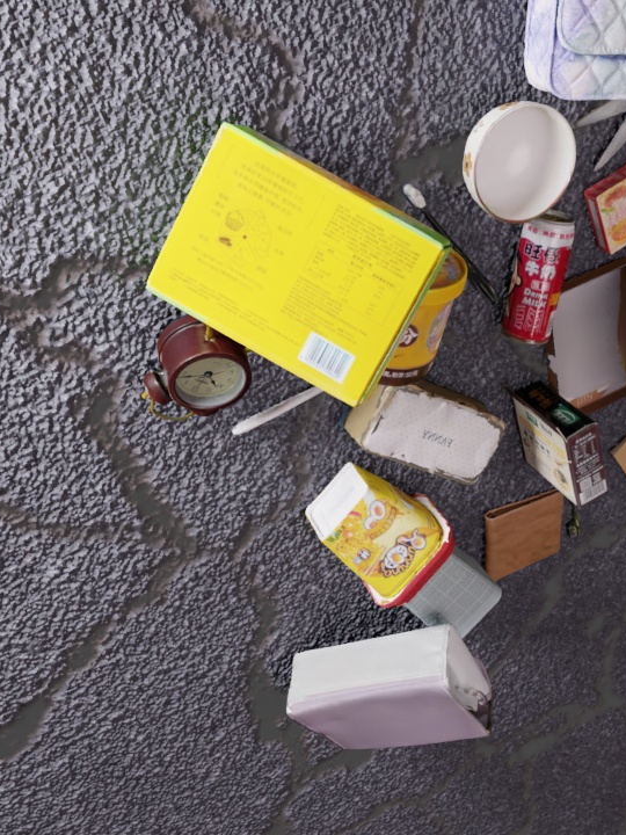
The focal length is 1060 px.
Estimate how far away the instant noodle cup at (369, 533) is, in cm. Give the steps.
Edges: (331, 480), (429, 578)
True size: about 14.8 cm
Size in the image = sqrt((429 - 331)^2 + (578 - 480)^2) = 139 px
Distance from the camera = focal length * true size / size in the image = 1060 * 14.8 / 139 = 112.9 cm
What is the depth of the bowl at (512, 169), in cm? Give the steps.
Edges: (519, 101), (519, 223)
True size: about 11.6 cm
Size in the image = 223 - 101 = 122 px
Distance from the camera = focal length * true size / size in the image = 1060 * 11.6 / 122 = 100.8 cm
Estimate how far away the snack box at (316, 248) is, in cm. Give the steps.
Edges: (183, 201), (408, 324)
True size: about 21.6 cm
Size in the image = sqrt((408 - 183)^2 + (324 - 201)^2) = 256 px
Distance from the camera = focal length * true size / size in the image = 1060 * 21.6 / 256 = 89.4 cm
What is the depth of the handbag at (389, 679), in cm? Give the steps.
Edges: (286, 705), (489, 681)
True size: about 23.5 cm
Size in the image = sqrt((489 - 286)^2 + (705 - 681)^2) = 204 px
Distance from the camera = focal length * true size / size in the image = 1060 * 23.5 / 204 = 122.1 cm
